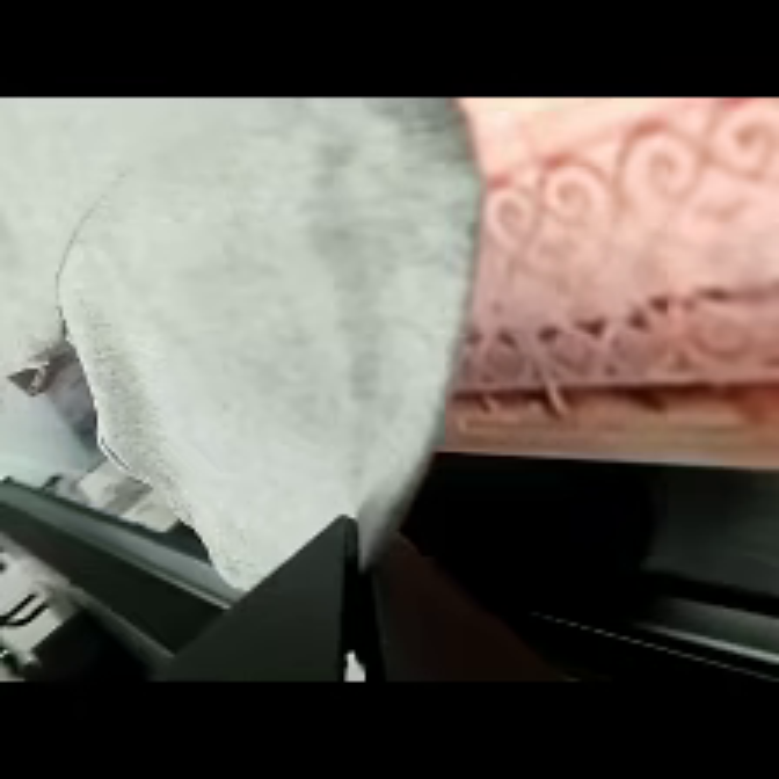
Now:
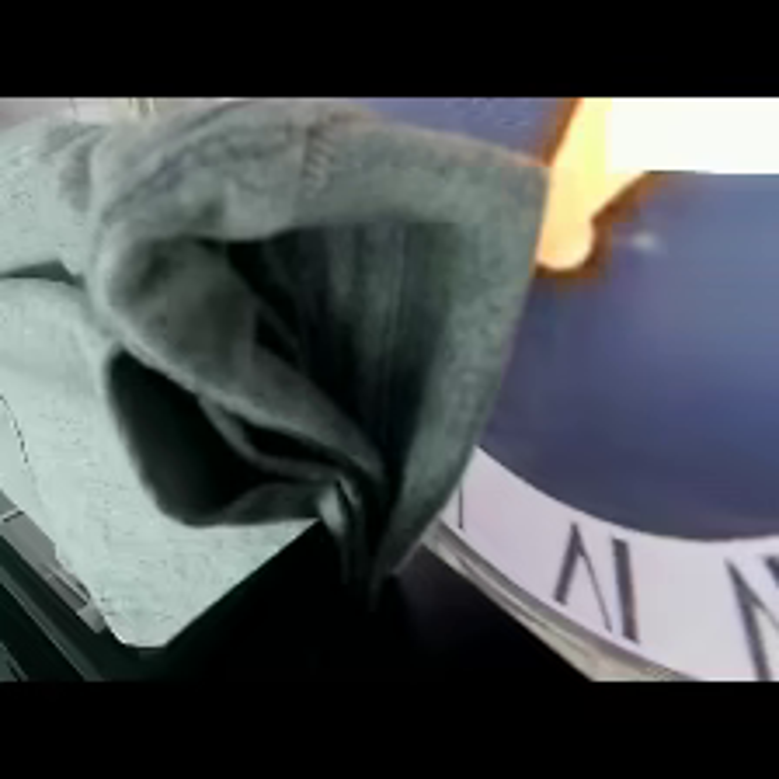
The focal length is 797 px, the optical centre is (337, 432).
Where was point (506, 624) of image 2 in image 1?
on the gripper
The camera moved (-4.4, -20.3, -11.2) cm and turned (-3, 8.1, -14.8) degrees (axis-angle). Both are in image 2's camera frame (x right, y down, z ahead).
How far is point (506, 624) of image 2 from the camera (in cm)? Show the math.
Match in image 1: it moves with the camera, so can't triangulate
Depth ≈ 11.5 cm
